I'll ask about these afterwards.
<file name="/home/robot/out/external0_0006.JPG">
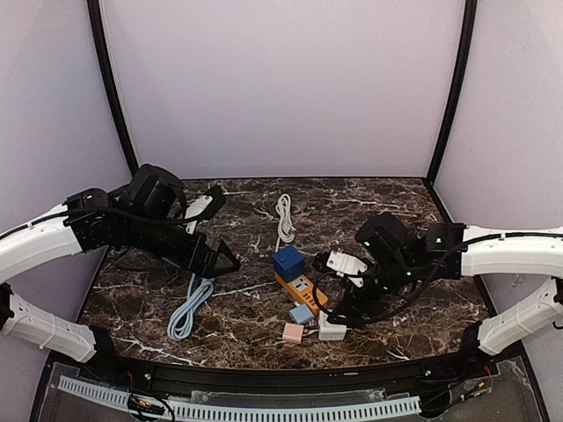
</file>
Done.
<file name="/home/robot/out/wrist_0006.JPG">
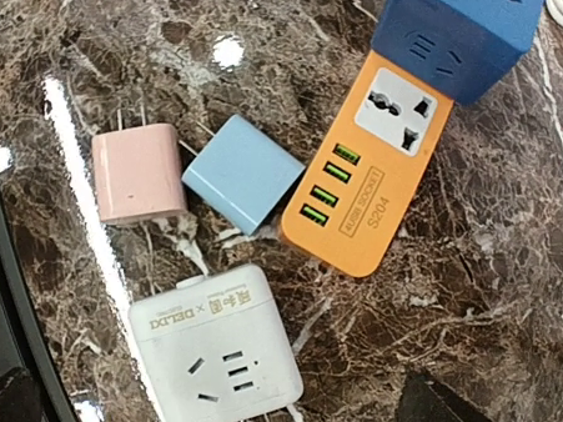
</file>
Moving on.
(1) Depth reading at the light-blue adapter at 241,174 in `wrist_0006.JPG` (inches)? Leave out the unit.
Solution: 7.6
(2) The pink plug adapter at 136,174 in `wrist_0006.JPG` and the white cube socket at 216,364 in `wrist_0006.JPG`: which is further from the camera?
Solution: pink plug adapter
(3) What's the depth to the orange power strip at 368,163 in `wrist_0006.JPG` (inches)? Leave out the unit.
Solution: 7.3
